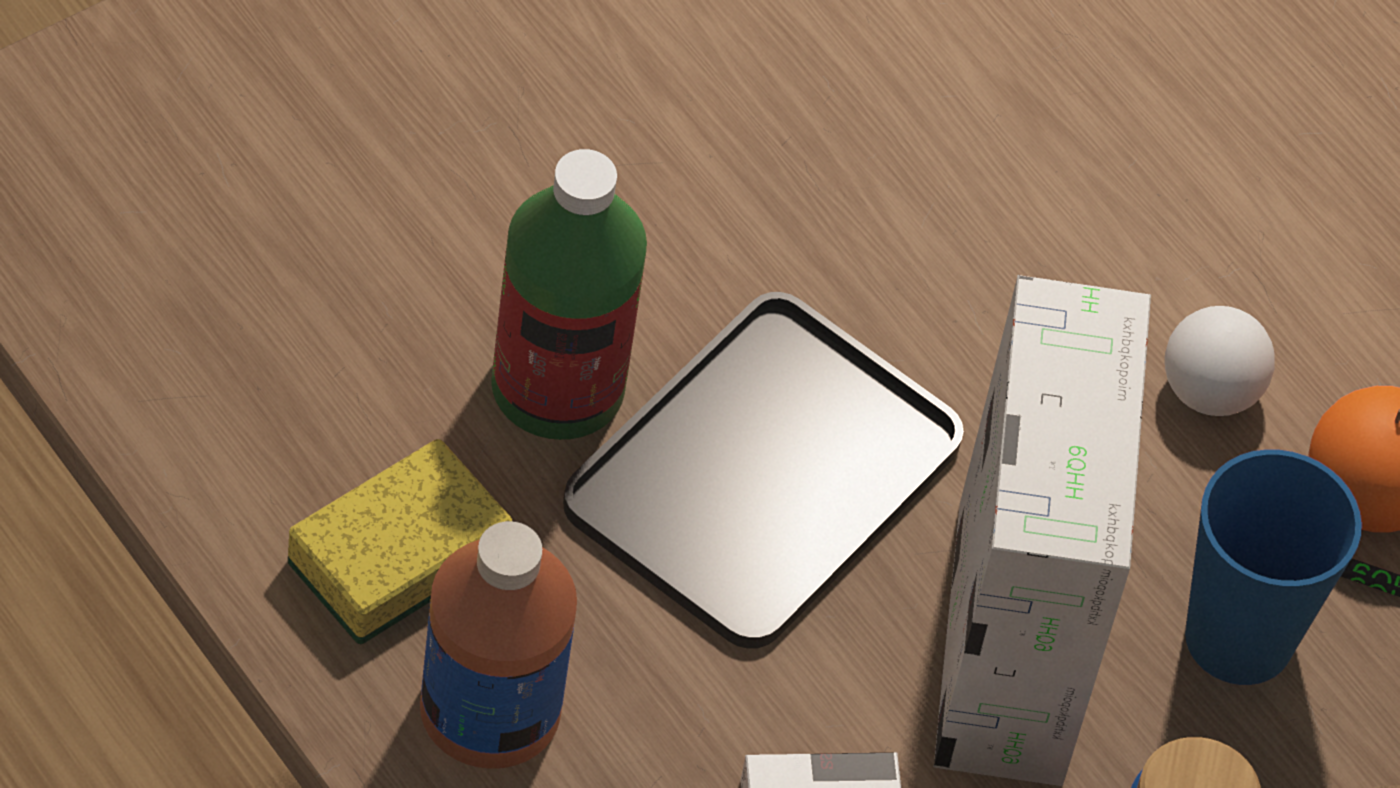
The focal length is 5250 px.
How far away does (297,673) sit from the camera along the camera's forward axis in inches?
101.81

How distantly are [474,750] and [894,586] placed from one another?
241 mm

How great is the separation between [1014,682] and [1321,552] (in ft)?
0.62

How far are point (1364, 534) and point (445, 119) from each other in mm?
531

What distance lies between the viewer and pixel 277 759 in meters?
3.55

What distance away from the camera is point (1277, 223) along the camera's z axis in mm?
2799

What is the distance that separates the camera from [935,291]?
2.75 meters

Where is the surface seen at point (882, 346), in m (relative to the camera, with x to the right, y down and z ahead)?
(0.095, -0.025, 2.730)

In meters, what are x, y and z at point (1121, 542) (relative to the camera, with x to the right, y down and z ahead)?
(0.195, 0.069, 2.431)

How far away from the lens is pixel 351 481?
2.65 metres

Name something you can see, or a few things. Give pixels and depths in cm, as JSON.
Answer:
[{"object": "ball", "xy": [1219, 360], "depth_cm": 268.2}, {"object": "tray", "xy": [763, 469], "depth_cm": 267.6}]

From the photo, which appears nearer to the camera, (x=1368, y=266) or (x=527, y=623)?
(x=527, y=623)

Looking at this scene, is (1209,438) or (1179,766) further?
(1209,438)

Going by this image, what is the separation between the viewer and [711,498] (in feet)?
8.74

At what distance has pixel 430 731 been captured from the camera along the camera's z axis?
256.9 centimetres

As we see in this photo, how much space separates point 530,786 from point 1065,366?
1.106ft

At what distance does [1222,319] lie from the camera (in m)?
2.69
